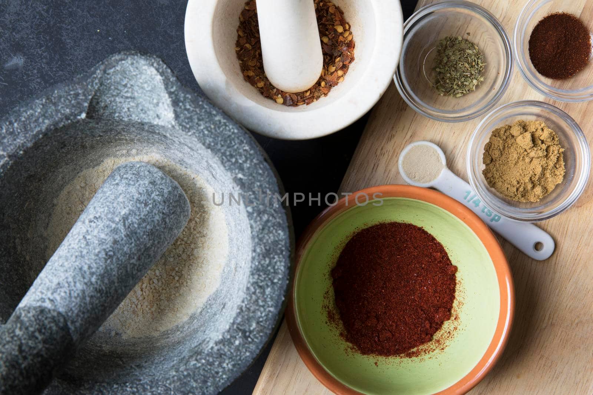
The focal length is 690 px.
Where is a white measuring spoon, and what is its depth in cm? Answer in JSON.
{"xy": [492, 218], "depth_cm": 35.4}
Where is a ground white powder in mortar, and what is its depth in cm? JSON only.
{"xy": [175, 263], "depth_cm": 33.0}
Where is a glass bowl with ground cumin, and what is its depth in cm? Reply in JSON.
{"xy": [527, 160], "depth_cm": 35.0}
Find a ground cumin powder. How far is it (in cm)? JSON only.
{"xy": [523, 160], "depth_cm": 35.1}
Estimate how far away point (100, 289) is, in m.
0.287
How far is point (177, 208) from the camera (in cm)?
31.0
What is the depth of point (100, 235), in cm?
29.3
